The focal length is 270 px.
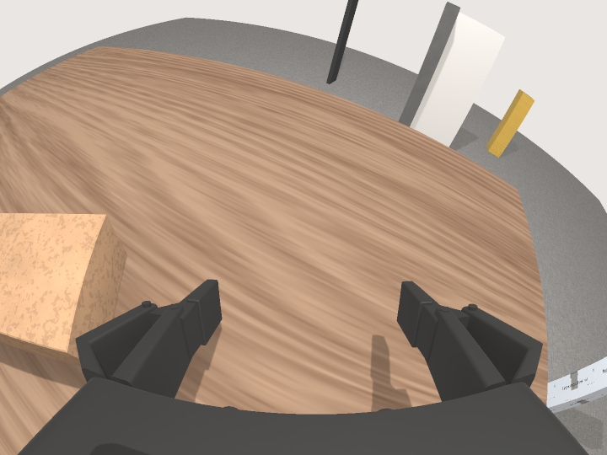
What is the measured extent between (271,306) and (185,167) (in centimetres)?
15.7

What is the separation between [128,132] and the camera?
0.848ft

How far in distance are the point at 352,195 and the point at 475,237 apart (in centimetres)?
14.6

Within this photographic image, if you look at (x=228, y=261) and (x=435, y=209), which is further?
(x=435, y=209)

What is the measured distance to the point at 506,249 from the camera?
0.26 m

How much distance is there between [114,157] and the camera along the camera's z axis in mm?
228

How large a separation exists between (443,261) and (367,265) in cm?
8.1

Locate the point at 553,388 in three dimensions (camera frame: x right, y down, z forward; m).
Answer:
(0.990, 0.636, 0.604)

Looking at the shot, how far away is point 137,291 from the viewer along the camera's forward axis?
0.506 feet

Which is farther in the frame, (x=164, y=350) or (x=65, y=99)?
(x=65, y=99)

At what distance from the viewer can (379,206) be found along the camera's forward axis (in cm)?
25.3

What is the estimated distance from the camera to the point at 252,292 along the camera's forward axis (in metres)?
0.17

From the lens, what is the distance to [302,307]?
0.17 metres

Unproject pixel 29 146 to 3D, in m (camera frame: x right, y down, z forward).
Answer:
(-0.367, -0.109, 0.216)

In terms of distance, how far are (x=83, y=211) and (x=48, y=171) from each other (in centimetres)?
10.1

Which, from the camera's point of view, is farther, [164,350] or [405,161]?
[405,161]

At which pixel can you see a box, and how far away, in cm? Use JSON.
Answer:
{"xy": [56, 280], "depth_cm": 10.1}

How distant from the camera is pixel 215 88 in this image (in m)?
0.36
